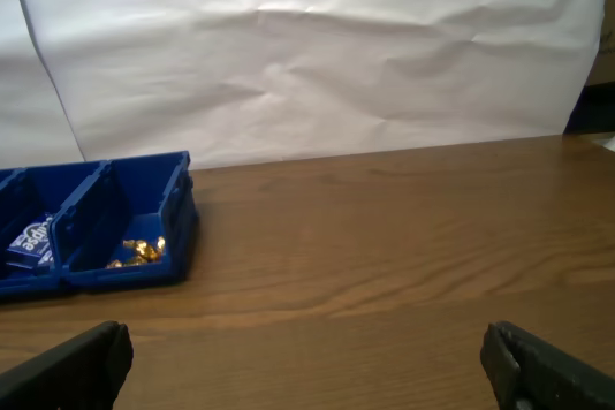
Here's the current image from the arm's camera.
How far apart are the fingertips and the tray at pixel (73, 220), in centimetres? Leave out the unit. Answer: 33.8
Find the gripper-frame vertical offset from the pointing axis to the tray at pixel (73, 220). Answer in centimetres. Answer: down 10.5
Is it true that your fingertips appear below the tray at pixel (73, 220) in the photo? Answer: yes
